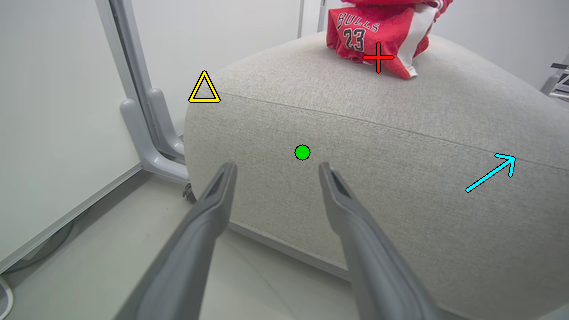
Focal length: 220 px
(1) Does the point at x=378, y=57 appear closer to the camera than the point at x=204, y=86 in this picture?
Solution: yes
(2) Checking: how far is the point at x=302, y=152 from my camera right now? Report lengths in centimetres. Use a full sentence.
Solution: The point at x=302, y=152 has a depth from the camera of 24.9 centimeters.
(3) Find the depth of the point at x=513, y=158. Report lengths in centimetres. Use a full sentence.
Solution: The range from the camera to the point at x=513, y=158 is 18.8 centimeters.
